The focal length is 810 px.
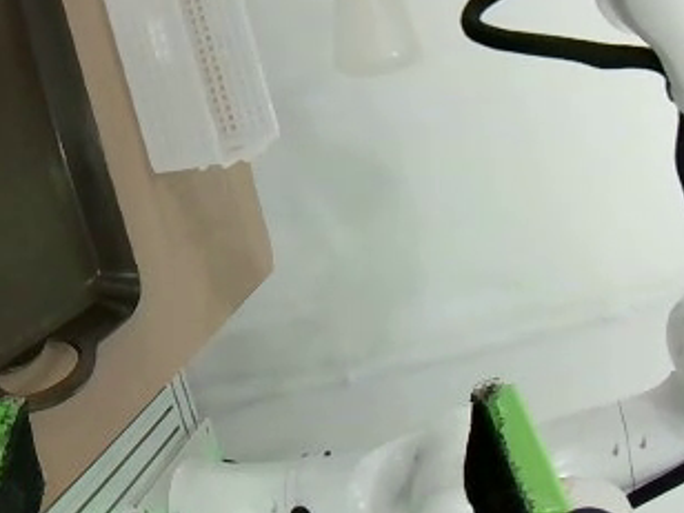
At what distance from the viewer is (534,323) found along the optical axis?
1974mm

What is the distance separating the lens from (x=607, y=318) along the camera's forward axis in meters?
1.962

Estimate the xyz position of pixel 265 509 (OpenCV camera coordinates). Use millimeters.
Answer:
(-86, 309, 947)

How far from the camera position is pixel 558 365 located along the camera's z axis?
2.020 meters

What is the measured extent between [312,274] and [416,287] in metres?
0.254

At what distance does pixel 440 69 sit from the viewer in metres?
1.732

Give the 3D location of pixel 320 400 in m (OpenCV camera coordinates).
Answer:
(-0.049, 0.375, 2.071)

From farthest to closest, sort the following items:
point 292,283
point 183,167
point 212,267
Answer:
point 292,283 → point 212,267 → point 183,167

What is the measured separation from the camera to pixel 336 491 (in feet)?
3.099

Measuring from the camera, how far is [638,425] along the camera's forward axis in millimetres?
813

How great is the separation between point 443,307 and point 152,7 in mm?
1390

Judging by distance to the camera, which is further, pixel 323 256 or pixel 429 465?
pixel 323 256

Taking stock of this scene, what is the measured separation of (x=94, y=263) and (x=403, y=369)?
1502 mm

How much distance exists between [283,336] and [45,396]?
1.539 metres

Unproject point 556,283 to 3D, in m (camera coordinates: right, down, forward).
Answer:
(0.526, 0.071, 1.932)

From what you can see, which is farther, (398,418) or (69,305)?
(398,418)

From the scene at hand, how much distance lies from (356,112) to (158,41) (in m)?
1.100

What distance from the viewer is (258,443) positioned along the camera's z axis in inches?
83.40

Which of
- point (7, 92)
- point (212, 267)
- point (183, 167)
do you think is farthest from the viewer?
point (212, 267)

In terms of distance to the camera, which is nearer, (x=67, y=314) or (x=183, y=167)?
(x=67, y=314)

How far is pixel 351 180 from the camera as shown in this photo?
183.7 centimetres

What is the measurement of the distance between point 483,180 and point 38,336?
4.732 ft

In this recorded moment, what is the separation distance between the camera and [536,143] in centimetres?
179.4
